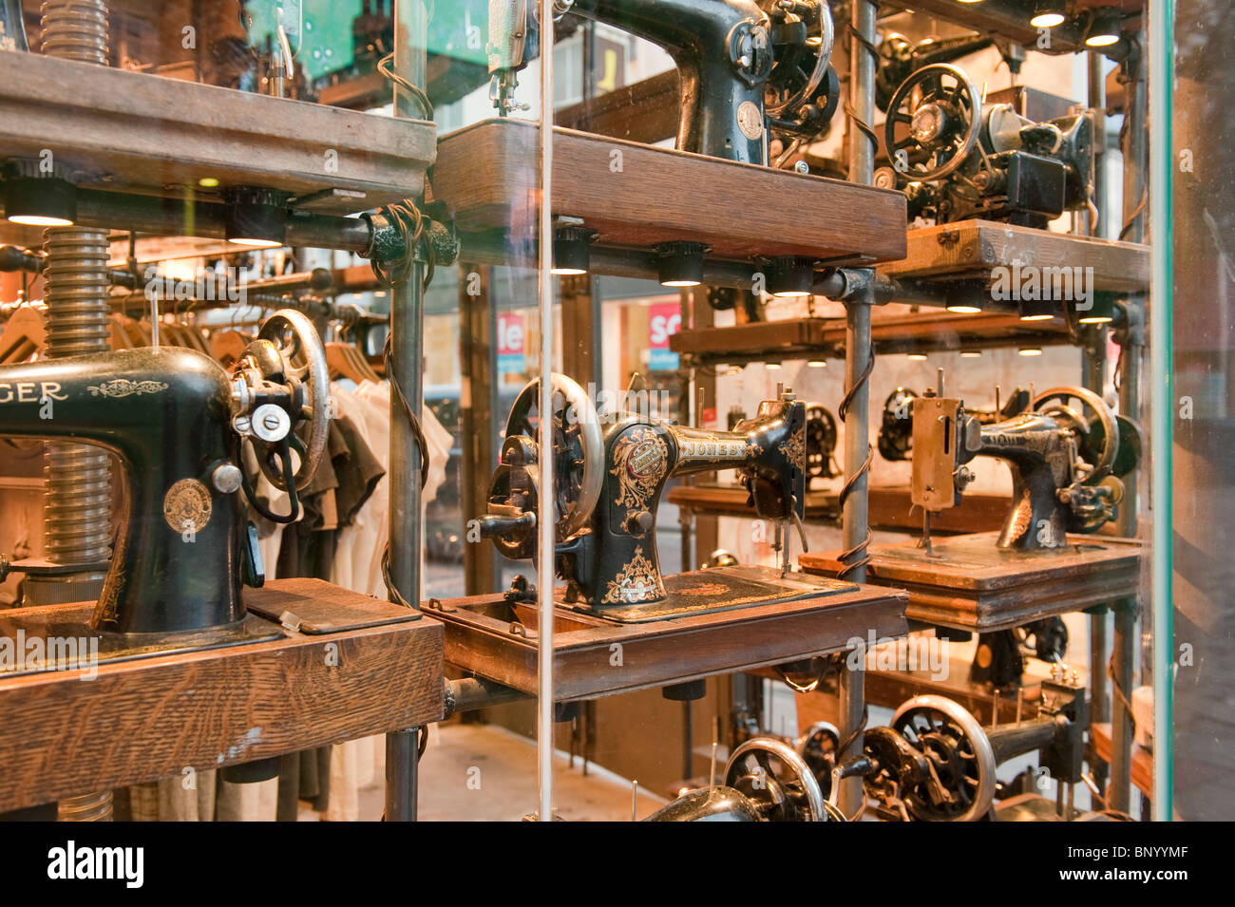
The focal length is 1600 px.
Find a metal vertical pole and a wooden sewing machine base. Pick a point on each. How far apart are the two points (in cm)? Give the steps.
Metal vertical pole: at (1127, 407), depth ≈ 236.4 cm
Wooden sewing machine base: at (658, 642), depth ≈ 165.2 cm
Offset across the image ≈ 75.5 cm
Depth offset = 236.4 - 165.2 = 71.2 cm
Straight-line distance = √(offset across the image² + depth offset²) = √(75.5² + 71.2²) = 103.8 cm
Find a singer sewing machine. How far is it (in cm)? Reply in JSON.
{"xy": [633, 568], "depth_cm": 172.1}
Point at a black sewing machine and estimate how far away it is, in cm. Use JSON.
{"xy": [633, 494], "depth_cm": 171.8}
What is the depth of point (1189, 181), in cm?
151.4
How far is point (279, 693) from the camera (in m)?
1.428
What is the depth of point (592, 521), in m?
1.701
